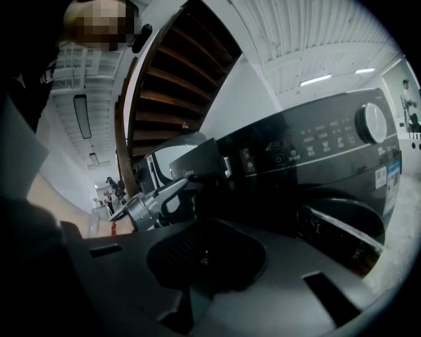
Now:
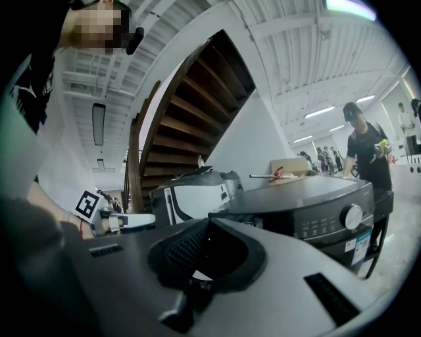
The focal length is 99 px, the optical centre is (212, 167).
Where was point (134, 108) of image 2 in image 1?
[115, 92]
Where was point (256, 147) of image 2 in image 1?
[247, 113]
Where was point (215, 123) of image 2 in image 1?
[201, 92]
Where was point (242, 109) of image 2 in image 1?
[230, 75]
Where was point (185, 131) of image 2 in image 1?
[169, 102]
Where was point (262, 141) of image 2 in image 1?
[254, 107]
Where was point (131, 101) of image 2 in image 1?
[111, 85]
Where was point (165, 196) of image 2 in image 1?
[148, 165]
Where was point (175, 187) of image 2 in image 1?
[156, 153]
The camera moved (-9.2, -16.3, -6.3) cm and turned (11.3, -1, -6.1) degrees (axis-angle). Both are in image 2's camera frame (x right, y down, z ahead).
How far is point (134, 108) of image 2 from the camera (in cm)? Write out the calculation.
Same point in image 1: (115, 92)
Lens distortion: too large to triangulate
Depth: about 124.4 cm
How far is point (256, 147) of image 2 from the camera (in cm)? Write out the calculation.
Same point in image 1: (247, 113)
Lens distortion: too large to triangulate
Depth: about 164.0 cm
